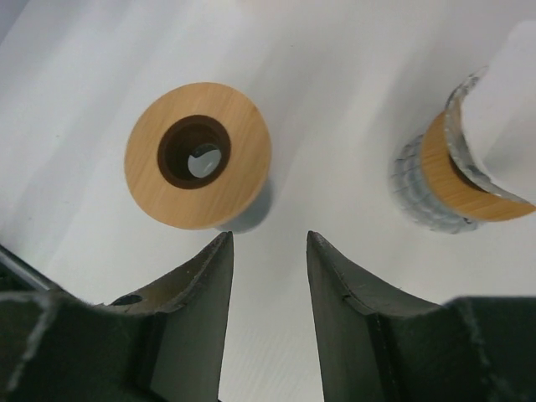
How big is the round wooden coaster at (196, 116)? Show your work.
Actual span ≈ 11.9 cm
Edges: (198, 83), (198, 228)
Apparent span = 228 - 83 = 145 px
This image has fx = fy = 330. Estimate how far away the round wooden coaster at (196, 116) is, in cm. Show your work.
Distance = focal length * actual span / apparent span = 330 * 11.9 / 145 = 27.1 cm
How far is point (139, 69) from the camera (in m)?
0.46
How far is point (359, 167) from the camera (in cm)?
36.8
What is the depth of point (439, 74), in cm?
37.4
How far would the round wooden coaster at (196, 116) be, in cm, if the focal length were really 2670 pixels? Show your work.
Distance = focal length * actual span / apparent span = 2670 * 11.9 / 145 = 219.1 cm
